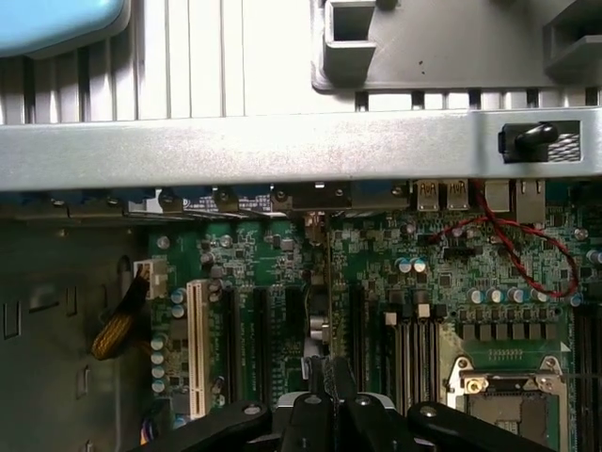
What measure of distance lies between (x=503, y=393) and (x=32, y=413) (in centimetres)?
25.7

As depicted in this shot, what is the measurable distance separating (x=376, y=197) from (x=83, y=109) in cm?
23.7

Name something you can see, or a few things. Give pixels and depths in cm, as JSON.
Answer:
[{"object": "gpu", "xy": [318, 325], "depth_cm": 18.0}, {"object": "green board", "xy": [395, 282], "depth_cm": 24.0}]

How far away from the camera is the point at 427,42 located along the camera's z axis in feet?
0.828

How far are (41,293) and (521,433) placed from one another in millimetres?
286

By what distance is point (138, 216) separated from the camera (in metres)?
0.148

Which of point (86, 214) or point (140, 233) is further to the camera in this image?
point (140, 233)

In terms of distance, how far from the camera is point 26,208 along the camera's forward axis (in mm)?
133

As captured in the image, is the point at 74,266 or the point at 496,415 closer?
the point at 74,266

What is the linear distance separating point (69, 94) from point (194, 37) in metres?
0.099

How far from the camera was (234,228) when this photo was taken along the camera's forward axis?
24.4cm

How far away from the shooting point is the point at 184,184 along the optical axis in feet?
0.302

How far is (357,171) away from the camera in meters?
0.090

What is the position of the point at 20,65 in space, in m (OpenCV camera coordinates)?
(-0.201, -0.118, 0.263)

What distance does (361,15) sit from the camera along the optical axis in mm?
224

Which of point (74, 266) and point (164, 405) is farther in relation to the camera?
point (164, 405)

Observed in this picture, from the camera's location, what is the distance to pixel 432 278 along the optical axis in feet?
0.785

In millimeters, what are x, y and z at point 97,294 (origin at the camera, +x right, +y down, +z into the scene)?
(-111, 35, 200)
